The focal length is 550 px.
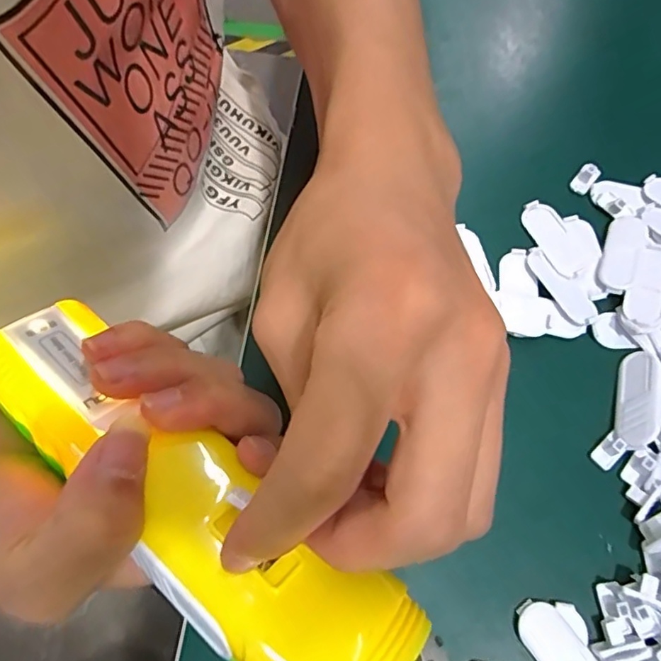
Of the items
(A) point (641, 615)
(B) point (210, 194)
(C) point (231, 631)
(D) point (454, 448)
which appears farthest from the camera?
(B) point (210, 194)

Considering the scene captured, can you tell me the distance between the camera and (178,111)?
0.885 ft

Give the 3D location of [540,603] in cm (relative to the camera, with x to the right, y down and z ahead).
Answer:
(8.8, 11.5, 22.7)

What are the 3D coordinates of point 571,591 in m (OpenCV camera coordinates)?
(0.103, 0.111, 0.230)

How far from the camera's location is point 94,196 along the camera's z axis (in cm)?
24.2

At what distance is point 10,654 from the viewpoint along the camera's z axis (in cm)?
86.4

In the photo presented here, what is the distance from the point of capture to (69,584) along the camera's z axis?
0.461 feet

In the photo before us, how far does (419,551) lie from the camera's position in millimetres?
122

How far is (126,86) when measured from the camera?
0.743 feet

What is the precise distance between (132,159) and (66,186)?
34 mm

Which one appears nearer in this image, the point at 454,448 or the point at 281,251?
the point at 454,448

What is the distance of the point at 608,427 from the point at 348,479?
0.617 ft

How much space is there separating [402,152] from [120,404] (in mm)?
119

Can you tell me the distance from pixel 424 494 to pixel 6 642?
1031 millimetres

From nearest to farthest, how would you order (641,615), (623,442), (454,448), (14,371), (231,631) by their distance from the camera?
(454,448) → (231,631) → (14,371) → (641,615) → (623,442)

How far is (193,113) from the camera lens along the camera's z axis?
0.29 meters

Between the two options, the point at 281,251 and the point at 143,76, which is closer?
the point at 281,251

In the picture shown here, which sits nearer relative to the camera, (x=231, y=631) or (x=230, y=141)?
(x=231, y=631)

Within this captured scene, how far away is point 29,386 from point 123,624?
0.87 meters

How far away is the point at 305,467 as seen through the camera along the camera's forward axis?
0.395 feet

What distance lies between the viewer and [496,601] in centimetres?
23.0

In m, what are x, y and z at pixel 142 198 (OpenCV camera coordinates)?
(-0.091, -0.064, 0.270)

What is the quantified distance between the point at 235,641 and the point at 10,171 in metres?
0.18
